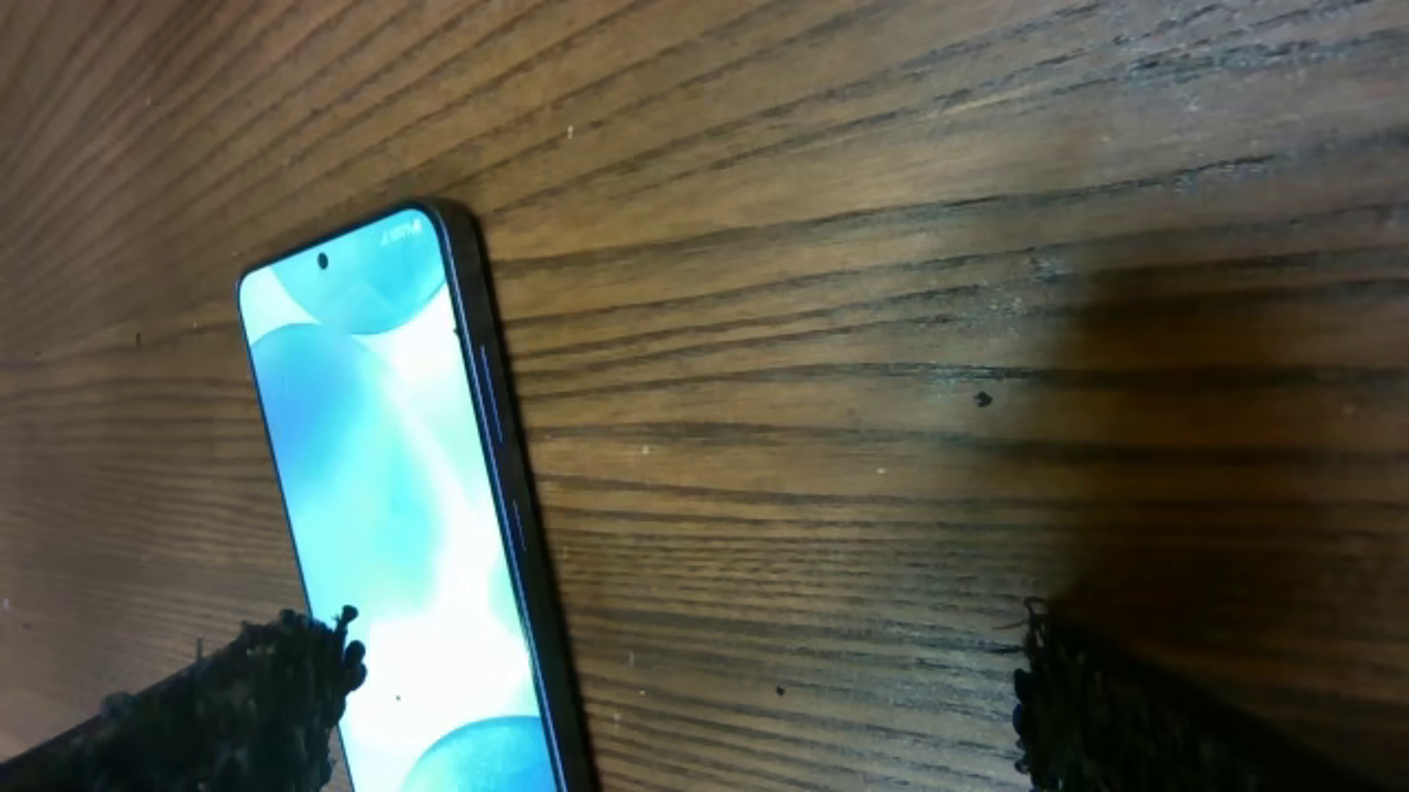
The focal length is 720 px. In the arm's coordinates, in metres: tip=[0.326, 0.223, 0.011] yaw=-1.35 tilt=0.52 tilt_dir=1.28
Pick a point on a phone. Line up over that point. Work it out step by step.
Phone: at (379, 366)
Spot straight below the gripper: (769, 578)
Gap right in the picture ≈ -0.082 m
Gap up in the picture ≈ 0.030 m
Picture right, in the arm's axes = (cos(yaw), sin(yaw)) = (cos(-1.35), sin(-1.35)) = (0.219, -0.976)
Picture up, in the arm's axes = (-sin(yaw), cos(yaw)) = (0.976, 0.219)
Move = gap right × picture right + gap up × picture up = -0.082 × (0.219, -0.976) + 0.030 × (0.976, 0.219) = (0.011, 0.087) m
Goal = tip + move = (0.326, 0.223) + (0.011, 0.087) = (0.337, 0.310) m
Length of the move = √(0.011² + 0.087²) = 0.088 m
Already lined up (within 0.02 m)? 0.088 ≥ 0.02, so no
